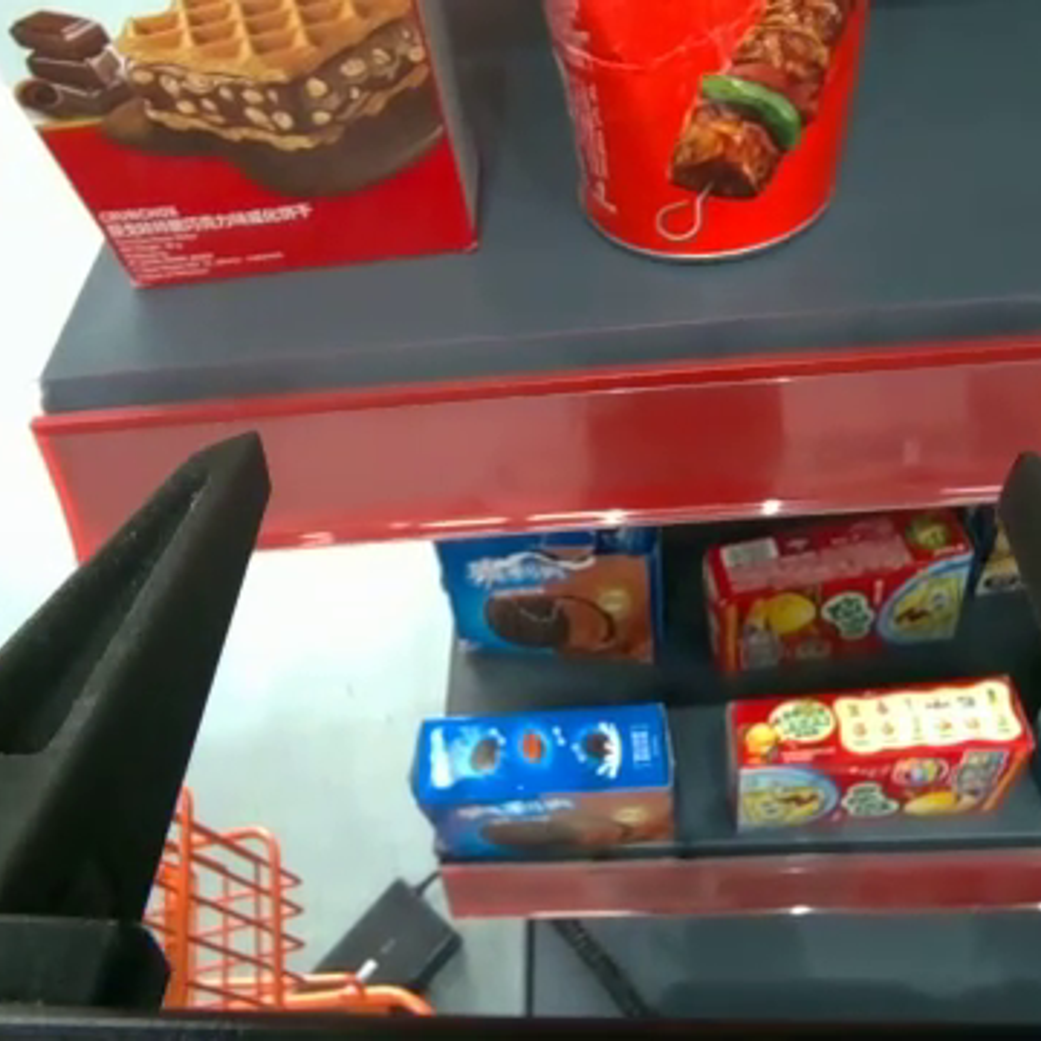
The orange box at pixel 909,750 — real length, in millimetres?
153 mm

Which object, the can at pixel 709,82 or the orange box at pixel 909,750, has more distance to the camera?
the orange box

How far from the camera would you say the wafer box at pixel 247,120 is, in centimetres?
22 cm

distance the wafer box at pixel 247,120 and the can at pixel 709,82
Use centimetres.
11 cm

